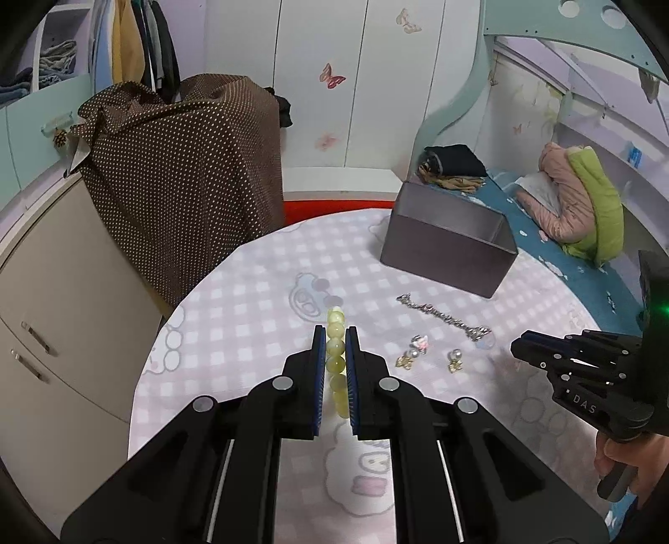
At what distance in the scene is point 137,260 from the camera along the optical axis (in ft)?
2.138

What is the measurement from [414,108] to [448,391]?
1368mm

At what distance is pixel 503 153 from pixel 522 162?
210mm

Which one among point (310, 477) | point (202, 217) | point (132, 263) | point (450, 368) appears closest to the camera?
point (310, 477)

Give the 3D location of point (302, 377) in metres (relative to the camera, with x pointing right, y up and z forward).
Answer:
(-0.011, -0.036, 0.080)

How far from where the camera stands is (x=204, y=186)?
1.638ft

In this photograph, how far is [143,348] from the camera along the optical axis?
0.691 m

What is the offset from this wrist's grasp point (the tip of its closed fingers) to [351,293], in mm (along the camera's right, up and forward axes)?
(16, 11, 121)

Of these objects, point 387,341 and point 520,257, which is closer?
point 387,341

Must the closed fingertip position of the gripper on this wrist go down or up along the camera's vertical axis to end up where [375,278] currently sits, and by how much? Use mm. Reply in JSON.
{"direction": "up", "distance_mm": 25}

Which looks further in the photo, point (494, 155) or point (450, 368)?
point (494, 155)

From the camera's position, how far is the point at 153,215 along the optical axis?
55.9cm

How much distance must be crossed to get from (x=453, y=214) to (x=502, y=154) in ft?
5.028

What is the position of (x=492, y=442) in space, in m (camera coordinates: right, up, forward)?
(0.041, -0.045, 0.046)

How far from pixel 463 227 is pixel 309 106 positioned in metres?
1.097

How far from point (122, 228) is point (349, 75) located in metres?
1.143

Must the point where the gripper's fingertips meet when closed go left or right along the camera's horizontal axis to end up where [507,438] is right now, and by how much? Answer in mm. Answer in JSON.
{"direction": "right", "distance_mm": 44}

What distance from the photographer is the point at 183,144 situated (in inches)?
17.51

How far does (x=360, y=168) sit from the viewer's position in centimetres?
131.1

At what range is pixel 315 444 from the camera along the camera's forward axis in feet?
0.480

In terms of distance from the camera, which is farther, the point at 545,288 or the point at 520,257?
the point at 520,257

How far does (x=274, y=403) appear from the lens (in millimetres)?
64

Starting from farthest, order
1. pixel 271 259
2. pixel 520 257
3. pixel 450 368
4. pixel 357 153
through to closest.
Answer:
pixel 357 153, pixel 520 257, pixel 271 259, pixel 450 368

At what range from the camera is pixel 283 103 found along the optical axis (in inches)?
35.62

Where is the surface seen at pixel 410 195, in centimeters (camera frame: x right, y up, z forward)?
(9.7, 9.6, 31.3)

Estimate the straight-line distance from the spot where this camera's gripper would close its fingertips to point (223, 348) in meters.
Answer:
0.118

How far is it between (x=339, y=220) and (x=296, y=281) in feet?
0.402
